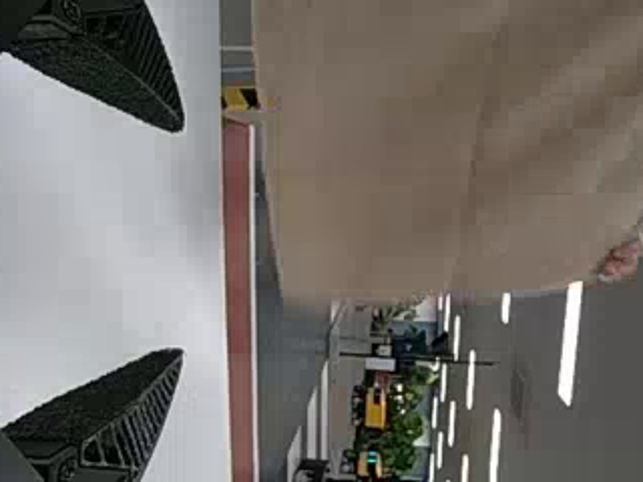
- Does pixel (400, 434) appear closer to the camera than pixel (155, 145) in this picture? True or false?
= False
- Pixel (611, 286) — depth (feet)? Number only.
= 10.5
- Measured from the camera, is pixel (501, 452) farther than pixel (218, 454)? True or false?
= True
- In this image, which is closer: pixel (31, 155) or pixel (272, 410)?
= pixel (31, 155)
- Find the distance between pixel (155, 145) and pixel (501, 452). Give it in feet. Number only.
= 23.6
